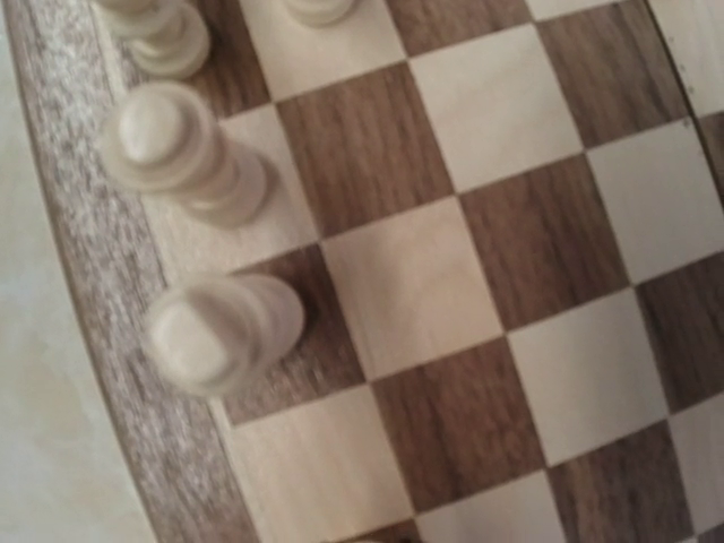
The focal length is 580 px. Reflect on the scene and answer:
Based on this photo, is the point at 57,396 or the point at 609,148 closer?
the point at 609,148

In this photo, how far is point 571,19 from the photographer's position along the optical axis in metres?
0.12

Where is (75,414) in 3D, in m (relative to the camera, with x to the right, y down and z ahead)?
(-0.074, 0.038, 0.141)

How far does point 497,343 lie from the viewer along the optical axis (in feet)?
0.38

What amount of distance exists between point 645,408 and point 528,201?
5.2 centimetres

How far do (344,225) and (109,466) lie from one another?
0.296ft

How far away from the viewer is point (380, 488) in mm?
116

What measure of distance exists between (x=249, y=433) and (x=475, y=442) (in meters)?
0.05

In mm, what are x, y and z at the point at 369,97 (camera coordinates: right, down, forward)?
(3, -36, 118)

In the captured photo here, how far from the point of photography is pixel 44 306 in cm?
14.2

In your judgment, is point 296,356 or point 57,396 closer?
point 296,356

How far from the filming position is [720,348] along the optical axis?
4.59 inches

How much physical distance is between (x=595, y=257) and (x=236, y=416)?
0.08 meters

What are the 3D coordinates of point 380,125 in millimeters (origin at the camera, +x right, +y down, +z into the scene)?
(5, -30, 117)

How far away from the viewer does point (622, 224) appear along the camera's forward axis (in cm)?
11.7

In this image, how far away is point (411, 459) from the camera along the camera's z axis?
0.12 m

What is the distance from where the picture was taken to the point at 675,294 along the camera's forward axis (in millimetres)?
117

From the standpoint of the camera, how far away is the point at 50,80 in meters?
0.12

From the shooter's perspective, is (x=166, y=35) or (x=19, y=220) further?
(x=19, y=220)

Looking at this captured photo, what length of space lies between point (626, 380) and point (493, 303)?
3.4 centimetres

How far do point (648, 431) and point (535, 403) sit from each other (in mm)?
28
